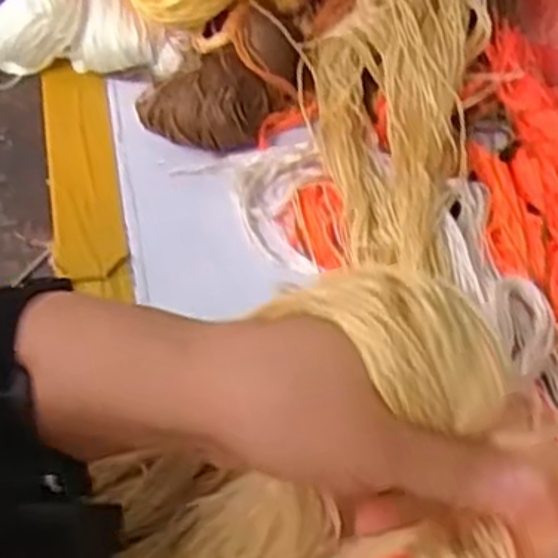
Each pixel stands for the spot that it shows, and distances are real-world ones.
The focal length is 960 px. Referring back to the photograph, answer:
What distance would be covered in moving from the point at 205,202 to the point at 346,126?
0.290 ft

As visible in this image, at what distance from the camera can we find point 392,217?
487mm

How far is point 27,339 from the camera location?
0.325 metres

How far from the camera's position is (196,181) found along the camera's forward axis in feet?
1.765

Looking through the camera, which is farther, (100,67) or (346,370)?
(100,67)

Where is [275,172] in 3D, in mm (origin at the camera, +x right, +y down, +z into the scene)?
(-3, -59, 531)

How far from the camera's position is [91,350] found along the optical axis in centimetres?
32.0

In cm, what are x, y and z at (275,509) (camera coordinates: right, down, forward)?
(-0.2, 8.5, 35.6)

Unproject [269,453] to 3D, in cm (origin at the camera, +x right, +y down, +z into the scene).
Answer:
(-0.4, 5.8, 32.2)

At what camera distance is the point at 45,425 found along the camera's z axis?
340 millimetres

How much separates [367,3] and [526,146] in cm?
11.6

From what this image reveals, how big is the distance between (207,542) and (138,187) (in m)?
0.248

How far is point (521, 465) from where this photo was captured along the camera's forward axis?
0.321 metres

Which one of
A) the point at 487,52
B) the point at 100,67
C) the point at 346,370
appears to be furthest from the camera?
the point at 100,67

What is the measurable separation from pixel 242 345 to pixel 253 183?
0.740 feet

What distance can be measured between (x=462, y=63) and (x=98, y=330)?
1.009ft

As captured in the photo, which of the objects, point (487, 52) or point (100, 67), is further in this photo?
point (100, 67)

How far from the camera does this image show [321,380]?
1.025 ft

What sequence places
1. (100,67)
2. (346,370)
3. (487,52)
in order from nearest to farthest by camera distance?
(346,370)
(487,52)
(100,67)

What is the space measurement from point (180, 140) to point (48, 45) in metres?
0.110

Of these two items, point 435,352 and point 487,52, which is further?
point 487,52

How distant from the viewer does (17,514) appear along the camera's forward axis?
34.6 centimetres

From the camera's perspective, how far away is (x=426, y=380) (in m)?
0.311
